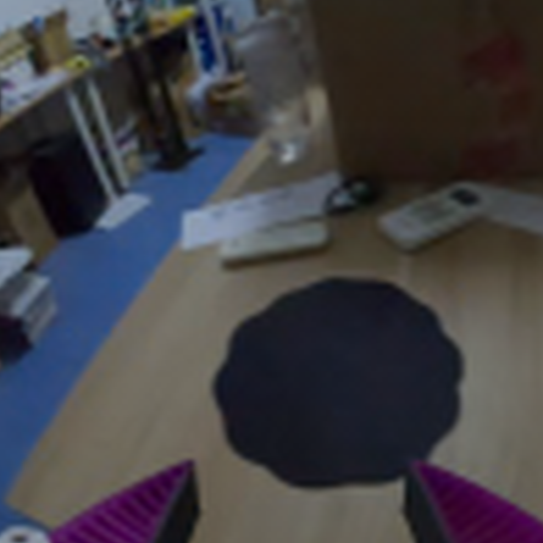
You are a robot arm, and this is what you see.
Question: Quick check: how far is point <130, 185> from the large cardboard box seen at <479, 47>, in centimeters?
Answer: 231.8 cm

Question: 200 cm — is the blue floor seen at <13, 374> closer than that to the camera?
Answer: yes

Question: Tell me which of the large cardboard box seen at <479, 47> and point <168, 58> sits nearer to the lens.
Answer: the large cardboard box seen at <479, 47>

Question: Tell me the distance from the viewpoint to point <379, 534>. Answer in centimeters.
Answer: 26.9 cm

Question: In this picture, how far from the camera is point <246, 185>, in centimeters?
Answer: 69.4 cm

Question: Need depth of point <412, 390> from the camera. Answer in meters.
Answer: 0.353 m

